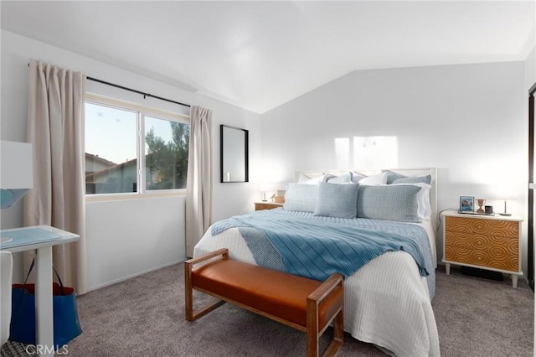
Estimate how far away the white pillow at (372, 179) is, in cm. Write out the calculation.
Endpoints: (359, 180), (387, 179)
Real size ≈ 34.6 cm
Apparent size = √((387 − 359)² + (180 − 179)²) = 28 px
Focal length ≈ 260 px
Distance from the camera = focal length × real size ÷ apparent size = 260 × 34.6 ÷ 28 = 321.3 cm
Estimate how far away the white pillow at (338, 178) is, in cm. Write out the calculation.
Endpoints: (326, 180), (353, 176)
Real size ≈ 35.7 cm
Apparent size = √((353 − 326)² + (180 − 176)²) = 27 px
Distance from the camera = focal length × real size ÷ apparent size = 260 × 35.7 ÷ 27 = 343.8 cm
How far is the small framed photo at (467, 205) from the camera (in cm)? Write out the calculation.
Endpoints: (467, 196), (467, 212)
Real size ≈ 19.0 cm
Apparent size = 212 − 196 = 16 px
Distance from the camera = focal length × real size ÷ apparent size = 260 × 19.0 ÷ 16 = 308.8 cm
